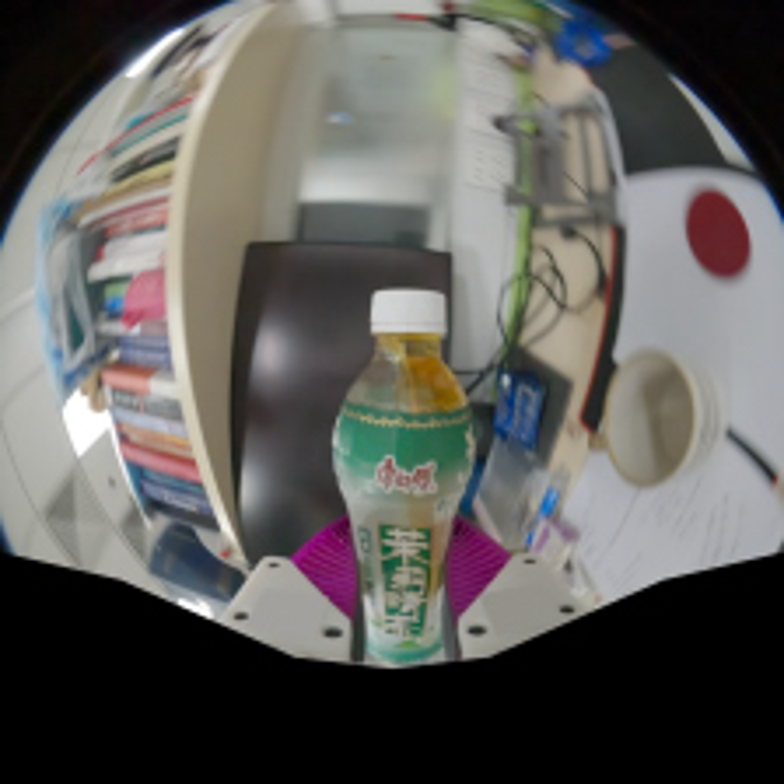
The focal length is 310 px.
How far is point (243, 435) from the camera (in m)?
0.420
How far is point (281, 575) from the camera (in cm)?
8.6
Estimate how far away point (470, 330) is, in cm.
51.9
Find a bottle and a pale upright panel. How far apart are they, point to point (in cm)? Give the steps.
Bottle: pixel (404, 491), depth ≈ 9.7 cm
Pale upright panel: pixel (239, 211), depth ≈ 34.3 cm
Difference across the image ≈ 36.8 cm
Depth difference = 34.3 − 9.7 = 24.6 cm
Straight-line distance = √(difference across the image² + depth difference²) = √(36.8² + 24.6²) = 44.3 cm
